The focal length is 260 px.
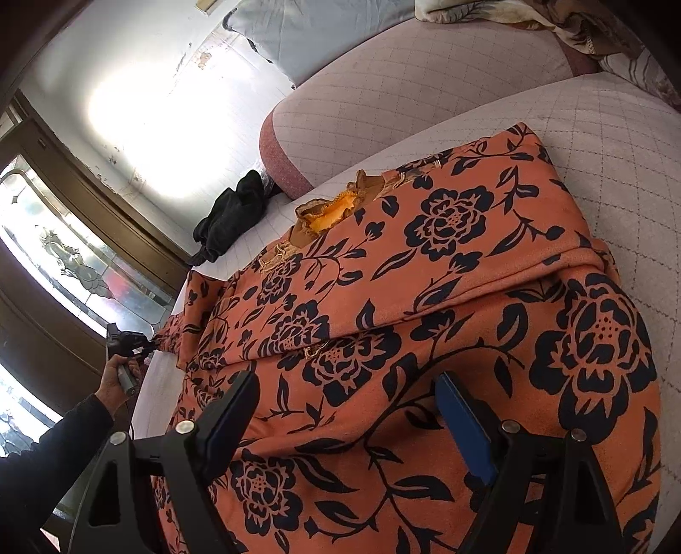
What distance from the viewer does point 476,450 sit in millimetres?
67

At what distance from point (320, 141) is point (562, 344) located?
0.516 metres

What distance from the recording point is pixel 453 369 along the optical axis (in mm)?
111

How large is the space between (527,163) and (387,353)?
0.171 m

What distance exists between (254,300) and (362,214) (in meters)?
0.163

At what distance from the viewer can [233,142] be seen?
75.5 centimetres

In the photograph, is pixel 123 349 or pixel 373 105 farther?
pixel 123 349

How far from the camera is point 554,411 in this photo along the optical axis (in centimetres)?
7.4

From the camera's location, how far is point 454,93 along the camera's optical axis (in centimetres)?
31.2

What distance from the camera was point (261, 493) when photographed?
13.2cm

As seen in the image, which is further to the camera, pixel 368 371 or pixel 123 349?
pixel 123 349

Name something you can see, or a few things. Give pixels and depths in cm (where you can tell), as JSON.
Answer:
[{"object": "patterned blanket", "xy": [596, 34]}, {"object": "sofa backrest", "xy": [408, 85], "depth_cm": 33.0}]

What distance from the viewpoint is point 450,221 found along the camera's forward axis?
0.173 m

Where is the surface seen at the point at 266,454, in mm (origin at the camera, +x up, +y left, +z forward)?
(-96, 48, 136)

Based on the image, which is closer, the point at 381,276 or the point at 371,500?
the point at 371,500

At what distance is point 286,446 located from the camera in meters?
0.130

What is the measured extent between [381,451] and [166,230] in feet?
4.573

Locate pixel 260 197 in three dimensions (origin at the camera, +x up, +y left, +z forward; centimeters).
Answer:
(24.3, 20.0, 57.0)
